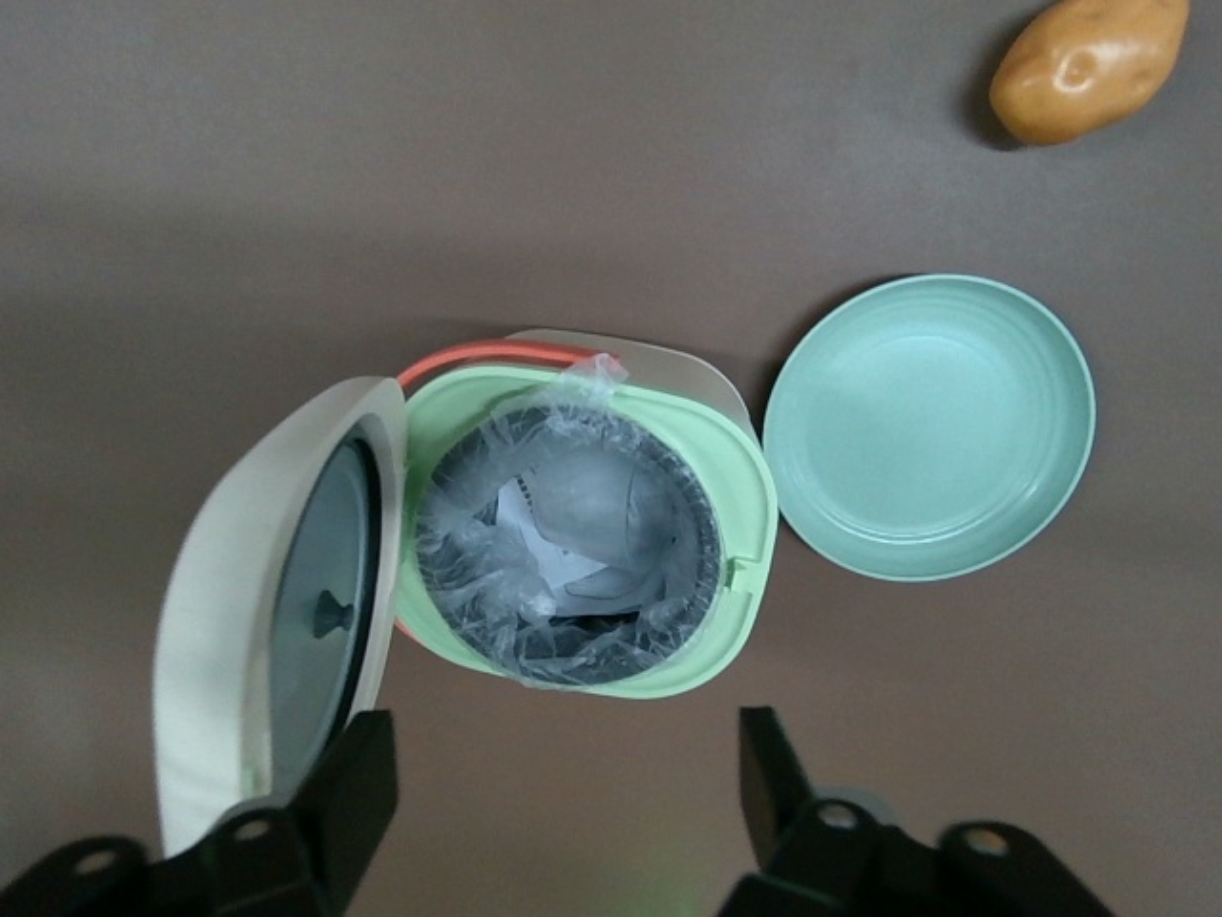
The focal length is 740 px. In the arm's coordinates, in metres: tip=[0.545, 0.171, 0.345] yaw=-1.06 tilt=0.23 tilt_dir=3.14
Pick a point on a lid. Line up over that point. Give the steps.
Lid: pixel (266, 595)
Spot straight below the gripper: (642, 454)
Error right in the picture ≈ -0.086 m
Error up in the picture ≈ 0.008 m, after correcting for the viewing angle (in raw pixels, the point is below the landing spot)
Picture right, in the arm's axes = (cos(yaw), sin(yaw)) = (cos(-1.06), sin(-1.06)) = (0.489, -0.872)
Picture up, in the arm's axes = (-sin(yaw), cos(yaw)) = (0.872, 0.489)
Move = error right × picture right + error up × picture up = -0.086 × (0.489, -0.872) + 0.008 × (0.872, 0.489) = (-0.035, 0.079) m
New position = tip + move = (0.545, 0.171) + (-0.035, 0.079) = (0.510, 0.250) m
Distance to move = √((-0.035)² + 0.079²) = 0.086 m
Lined up to begin with (within 0.02 m)? 0.086 ≥ 0.02, so no
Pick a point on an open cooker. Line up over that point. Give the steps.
Open cooker: pixel (573, 526)
Spot straight below the gripper: (642, 454)
Error right in the picture ≈ -0.032 m
Error up in the picture ≈ -0.035 m
Picture right, in the arm's axes = (cos(yaw), sin(yaw)) = (cos(-1.06), sin(-1.06)) = (0.489, -0.872)
Picture up, in the arm's axes = (-sin(yaw), cos(yaw)) = (0.872, 0.489)
Move = error right × picture right + error up × picture up = -0.032 × (0.489, -0.872) + (-0.035) × (0.872, 0.489) = (-0.046, 0.011) m
New position = tip + move = (0.545, 0.171) + (-0.046, 0.011) = (0.499, 0.182) m
Distance to move = √((-0.046)² + 0.011²) = 0.047 m
Lined up to begin with (within 0.02 m)? 0.047 ≥ 0.02, so no
